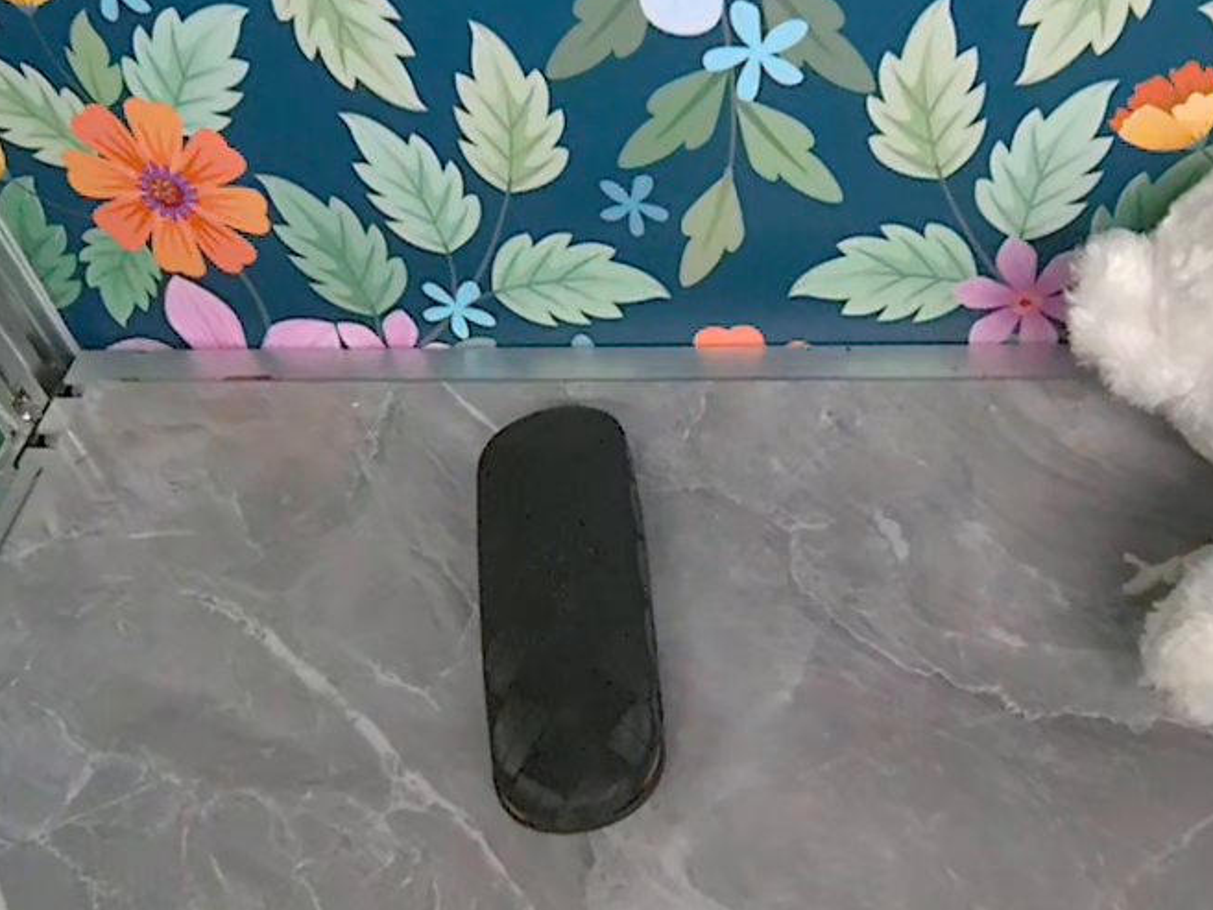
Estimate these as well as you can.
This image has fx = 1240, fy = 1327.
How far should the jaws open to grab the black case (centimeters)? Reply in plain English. The width of the black case is 6.0 cm.
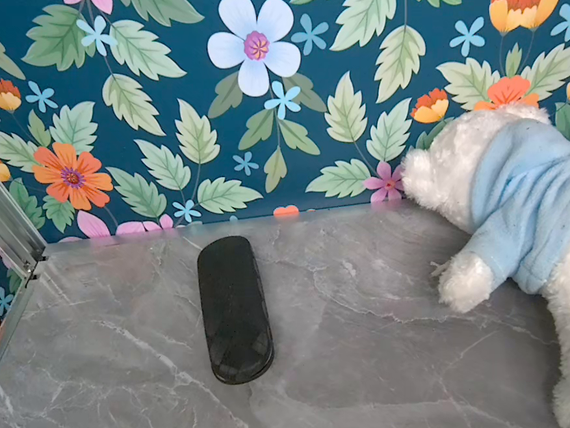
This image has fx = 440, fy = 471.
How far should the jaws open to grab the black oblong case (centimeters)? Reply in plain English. The width of the black oblong case is 6.1 cm.
